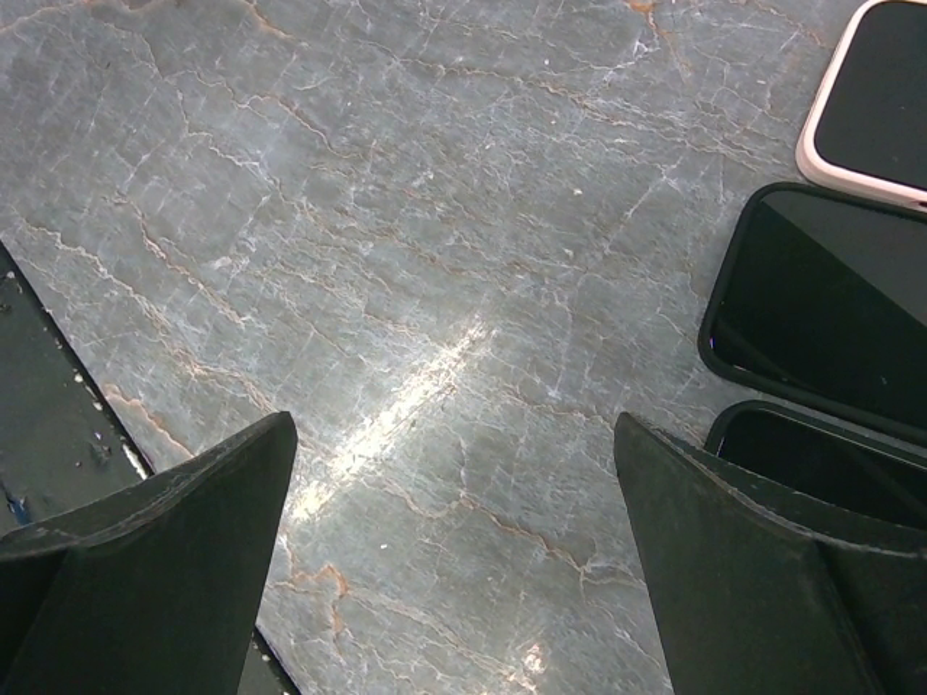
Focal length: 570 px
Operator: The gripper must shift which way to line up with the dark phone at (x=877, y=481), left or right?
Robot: right
